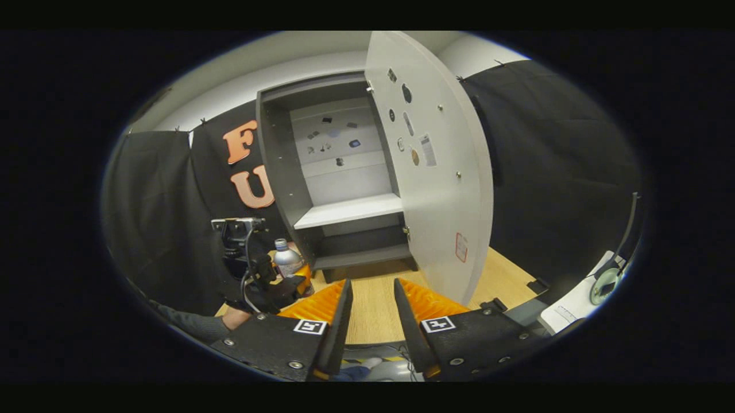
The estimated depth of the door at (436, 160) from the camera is 25 cm.
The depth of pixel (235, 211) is 98 cm.
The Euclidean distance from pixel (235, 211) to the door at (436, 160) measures 122 cm.
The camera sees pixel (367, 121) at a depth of 80 cm.
